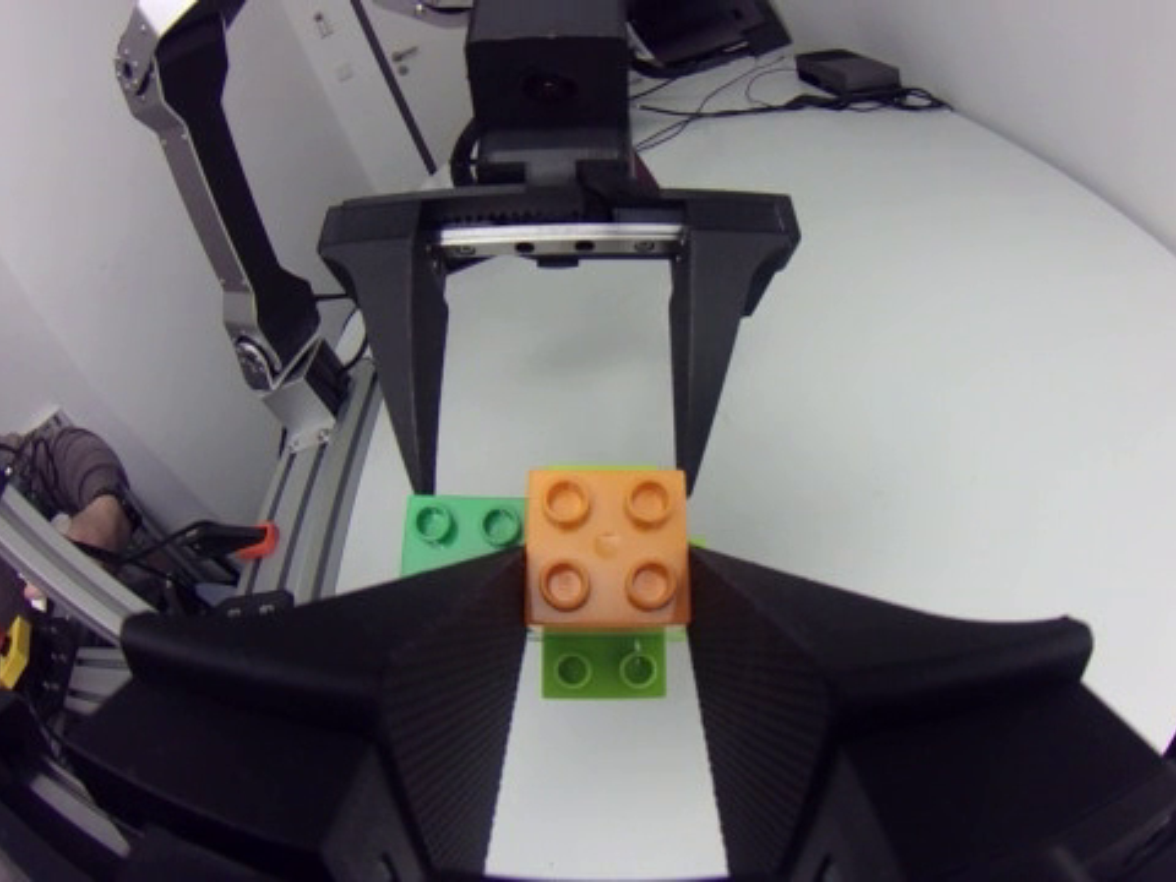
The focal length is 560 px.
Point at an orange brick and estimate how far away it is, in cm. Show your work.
Pixel: (606, 552)
Edges: (525, 548), (687, 548)
Size in the image = 687 − 525 = 162 px
True size ≈ 3.3 cm
Depth = focal length × true size ÷ size in the image = 560 × 3.3 ÷ 162 = 11.4 cm
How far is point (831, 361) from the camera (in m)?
0.398
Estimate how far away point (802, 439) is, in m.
0.357
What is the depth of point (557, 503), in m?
0.113
